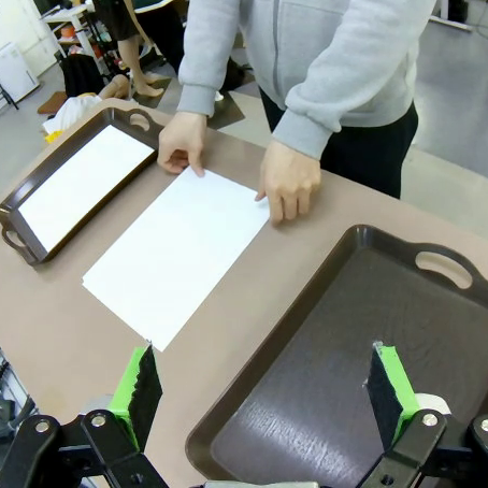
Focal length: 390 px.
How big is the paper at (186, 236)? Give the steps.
Real span ≈ 29.8 cm
Edges: (119, 318), (233, 181)
Apparent span = √((233 − 119)² + (318 − 181)²) = 178 px
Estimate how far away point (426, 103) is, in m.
2.043
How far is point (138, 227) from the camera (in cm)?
65.5
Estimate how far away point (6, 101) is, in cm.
317.2
